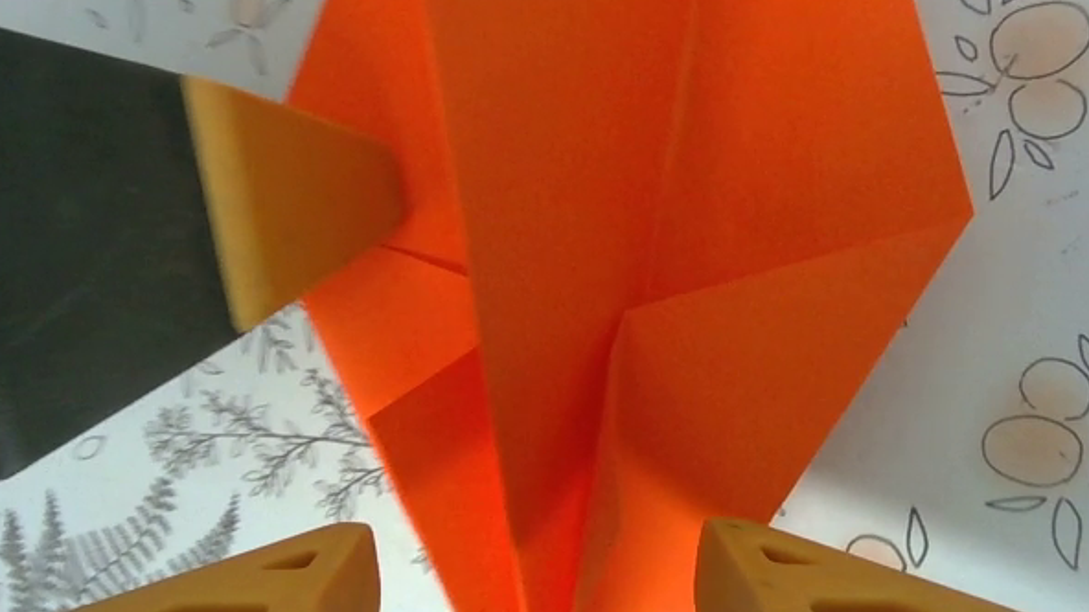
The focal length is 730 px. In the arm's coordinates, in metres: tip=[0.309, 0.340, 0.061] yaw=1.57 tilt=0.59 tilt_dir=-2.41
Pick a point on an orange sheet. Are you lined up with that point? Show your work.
Orange sheet: at (635, 388)
Spot straight below the gripper: (602, 501)
Gap right in the image ~ 0.006 m
Gap up in the image ~ 0.018 m
Image right, in the arm's axes = (cos(yaw), sin(yaw)) = (cos(1.57), sin(1.57)) = (0.001, 1.000)
Image up, in the arm's axes = (-sin(yaw), cos(yaw)) = (-1.000, 0.001)
Move = gap right * image right + gap up * image up = 0.006 * (0.001, 1.000) + 0.018 * (-1.000, 0.001) = (-0.018, 0.006) m
Target = tip + move = (0.309, 0.340) + (-0.018, 0.006) = (0.291, 0.346) m
Distance to move = sqrt((-0.018)**2 + 0.006**2) = 0.019 m
Lined up (within 0.02 m)? 0.019 < 0.02, so yes
